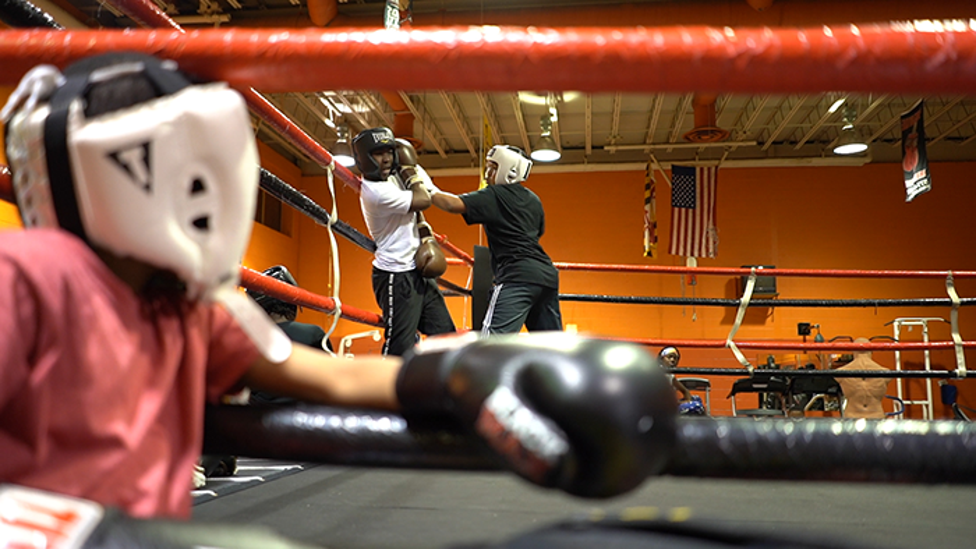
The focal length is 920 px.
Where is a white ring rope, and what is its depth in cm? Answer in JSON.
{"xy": [333, 257], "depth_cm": 441.4}
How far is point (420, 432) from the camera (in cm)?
236.2
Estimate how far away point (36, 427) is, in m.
2.120
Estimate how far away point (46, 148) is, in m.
2.192
